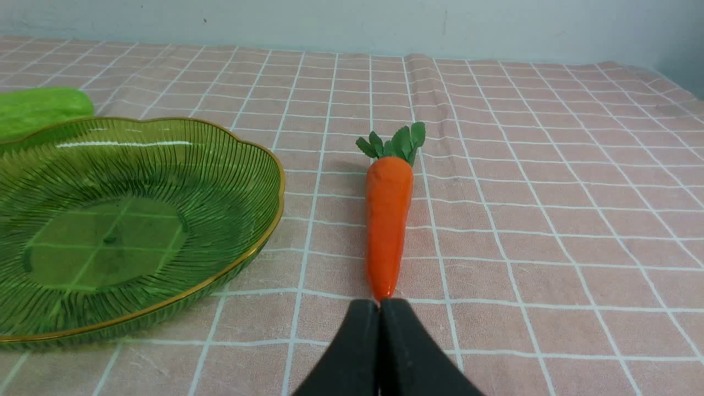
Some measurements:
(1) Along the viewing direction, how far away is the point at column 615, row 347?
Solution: 304 mm.
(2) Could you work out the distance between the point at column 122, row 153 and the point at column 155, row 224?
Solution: 87 mm.
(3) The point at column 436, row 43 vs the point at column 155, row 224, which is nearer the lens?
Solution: The point at column 155, row 224.
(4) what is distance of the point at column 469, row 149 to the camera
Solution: 506 mm.
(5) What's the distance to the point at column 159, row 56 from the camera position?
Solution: 680 mm.
